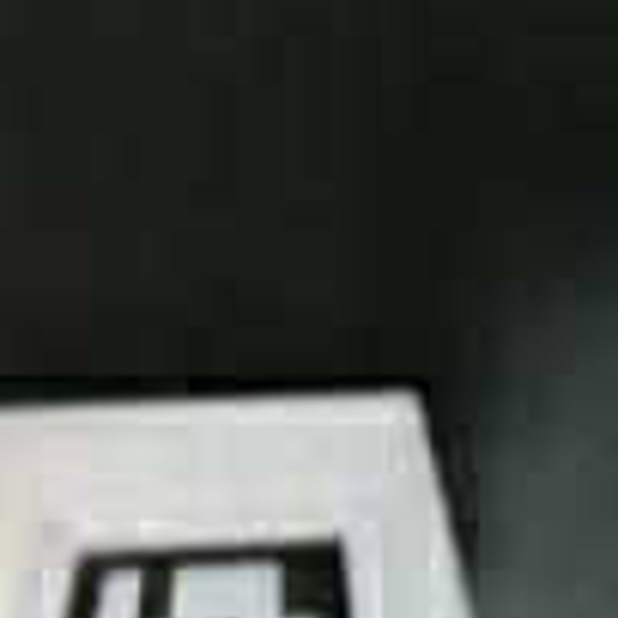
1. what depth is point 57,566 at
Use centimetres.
8.7 centimetres
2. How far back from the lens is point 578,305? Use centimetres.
9.6 centimetres
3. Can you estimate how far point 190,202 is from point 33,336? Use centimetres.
1.8 centimetres
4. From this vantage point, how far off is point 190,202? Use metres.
0.093 metres
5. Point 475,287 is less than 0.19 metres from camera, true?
yep
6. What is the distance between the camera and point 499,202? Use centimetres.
9.4 centimetres
